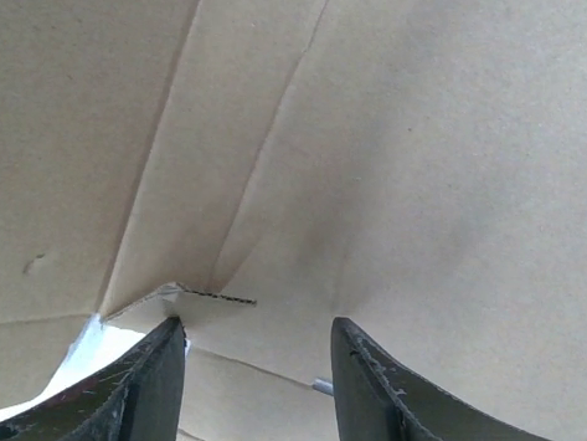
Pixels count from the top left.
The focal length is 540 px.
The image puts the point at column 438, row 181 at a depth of 15.7 cm.
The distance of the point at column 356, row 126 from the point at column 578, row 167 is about 6.6 cm.
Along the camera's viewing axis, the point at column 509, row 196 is 15.9 cm out.
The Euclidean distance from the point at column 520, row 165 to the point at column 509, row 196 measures 0.9 cm.
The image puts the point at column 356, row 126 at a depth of 15.2 cm.
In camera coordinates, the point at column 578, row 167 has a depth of 15.8 cm.
